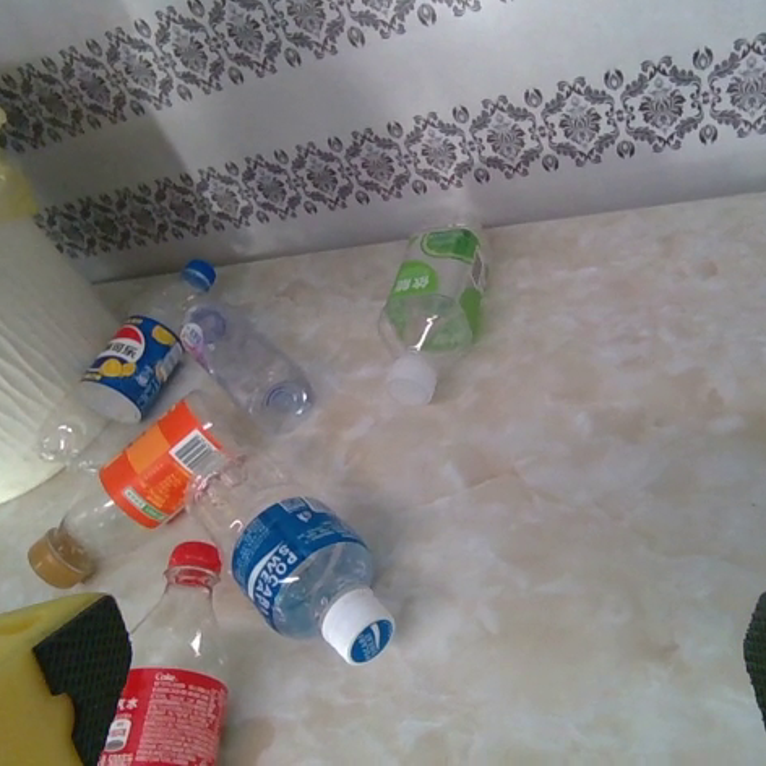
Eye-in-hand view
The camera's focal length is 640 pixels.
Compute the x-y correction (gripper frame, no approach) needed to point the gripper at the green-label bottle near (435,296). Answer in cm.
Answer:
Right by 0.1 centimetres / down by 6.3 centimetres.
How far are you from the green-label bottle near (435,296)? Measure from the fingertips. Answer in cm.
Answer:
35.2 centimetres.
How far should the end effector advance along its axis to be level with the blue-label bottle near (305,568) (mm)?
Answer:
176 millimetres.
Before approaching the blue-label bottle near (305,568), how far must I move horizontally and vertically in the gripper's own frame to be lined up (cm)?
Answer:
Left by 6.4 centimetres / down by 14.8 centimetres.
